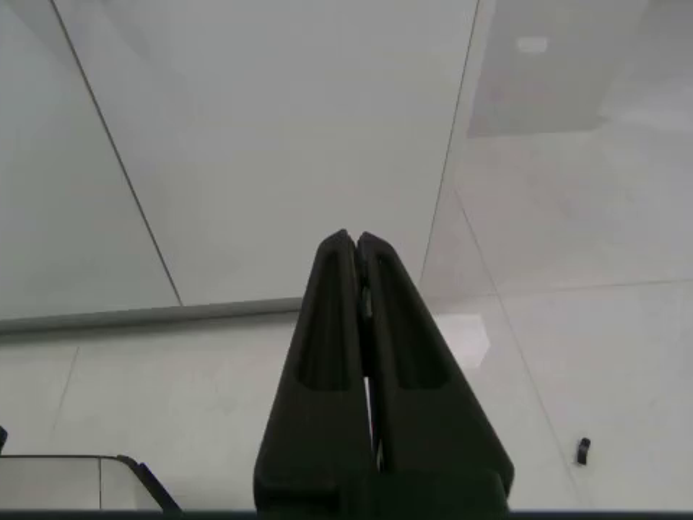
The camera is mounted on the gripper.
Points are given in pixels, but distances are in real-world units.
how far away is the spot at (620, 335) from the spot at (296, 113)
0.662 m.
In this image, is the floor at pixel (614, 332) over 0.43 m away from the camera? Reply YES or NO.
YES.
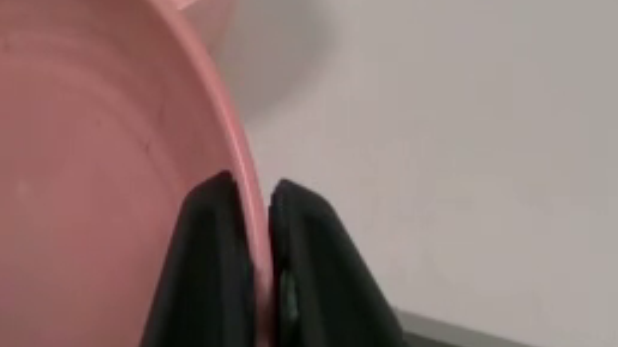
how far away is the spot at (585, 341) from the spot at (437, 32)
0.190 m.
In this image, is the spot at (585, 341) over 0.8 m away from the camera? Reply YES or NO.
NO.
